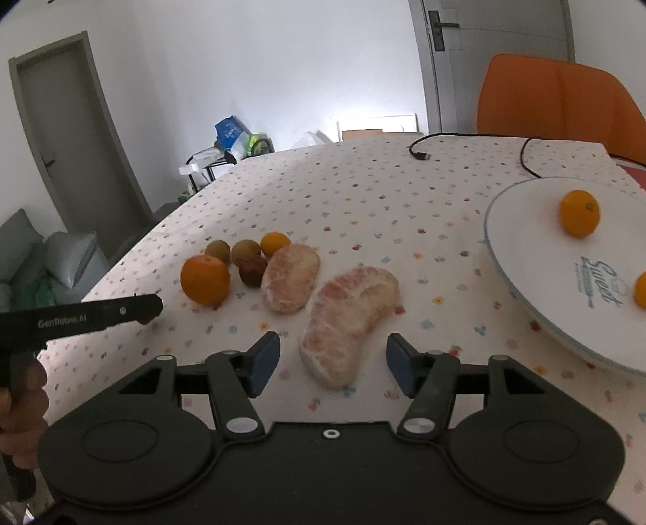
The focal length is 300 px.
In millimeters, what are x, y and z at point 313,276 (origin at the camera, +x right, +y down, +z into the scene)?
(-14, 6, 226)

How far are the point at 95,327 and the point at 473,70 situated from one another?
169.4 centimetres

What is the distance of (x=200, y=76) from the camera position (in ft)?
5.252

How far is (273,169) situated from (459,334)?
0.404 metres

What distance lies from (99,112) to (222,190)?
244.2 cm

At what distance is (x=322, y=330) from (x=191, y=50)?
220.1cm

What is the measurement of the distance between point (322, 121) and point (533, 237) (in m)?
1.687

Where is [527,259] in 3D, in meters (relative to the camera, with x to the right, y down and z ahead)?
(0.136, -0.006, 0.179)

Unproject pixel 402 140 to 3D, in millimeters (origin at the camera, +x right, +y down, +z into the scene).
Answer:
(115, -208, 453)

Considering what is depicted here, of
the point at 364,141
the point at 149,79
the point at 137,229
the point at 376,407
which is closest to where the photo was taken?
the point at 376,407

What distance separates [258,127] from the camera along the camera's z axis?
177.3cm

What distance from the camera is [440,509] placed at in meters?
0.034

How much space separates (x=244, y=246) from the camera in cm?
25.1

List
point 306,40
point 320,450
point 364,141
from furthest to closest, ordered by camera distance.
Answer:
point 306,40, point 364,141, point 320,450

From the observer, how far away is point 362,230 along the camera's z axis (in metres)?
0.267

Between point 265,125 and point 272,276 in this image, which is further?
point 265,125

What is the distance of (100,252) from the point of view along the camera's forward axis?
47.75 inches

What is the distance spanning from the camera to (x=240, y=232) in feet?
1.031

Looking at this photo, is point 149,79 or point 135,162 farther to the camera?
point 135,162

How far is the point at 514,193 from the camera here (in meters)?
0.203

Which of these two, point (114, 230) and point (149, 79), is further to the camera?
point (114, 230)

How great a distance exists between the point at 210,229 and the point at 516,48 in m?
1.632

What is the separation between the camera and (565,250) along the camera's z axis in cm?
18.3
